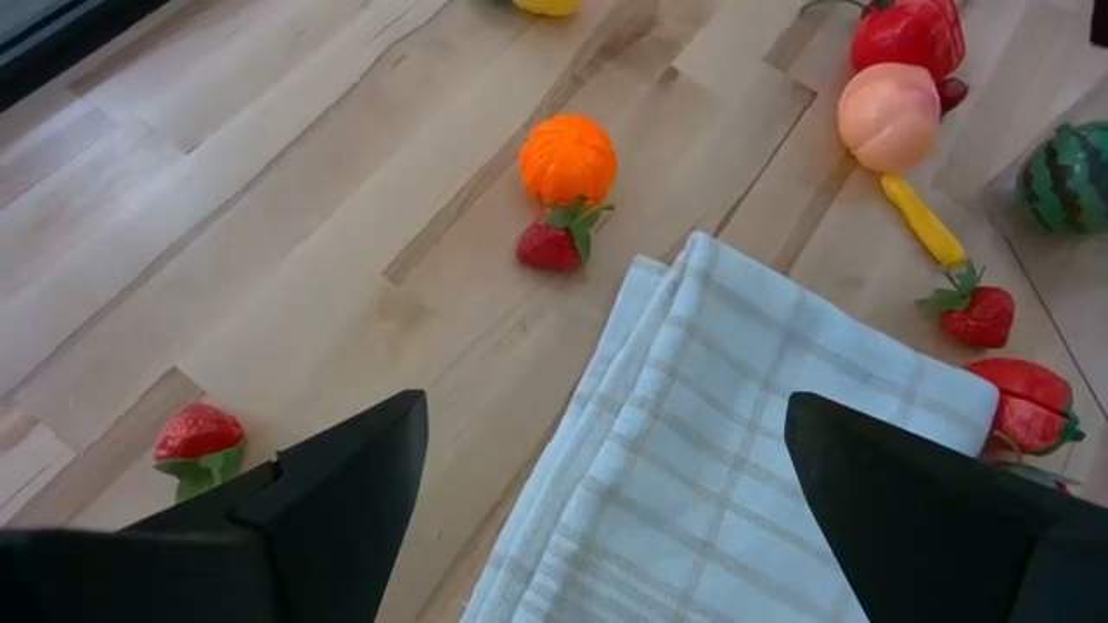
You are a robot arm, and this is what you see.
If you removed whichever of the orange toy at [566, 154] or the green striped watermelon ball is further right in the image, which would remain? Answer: The orange toy
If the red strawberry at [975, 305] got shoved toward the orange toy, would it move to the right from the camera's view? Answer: No
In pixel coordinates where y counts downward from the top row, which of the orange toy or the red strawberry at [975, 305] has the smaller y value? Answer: The orange toy
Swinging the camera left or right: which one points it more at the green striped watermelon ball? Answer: Right
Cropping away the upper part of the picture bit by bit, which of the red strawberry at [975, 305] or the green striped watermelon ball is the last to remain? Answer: The red strawberry
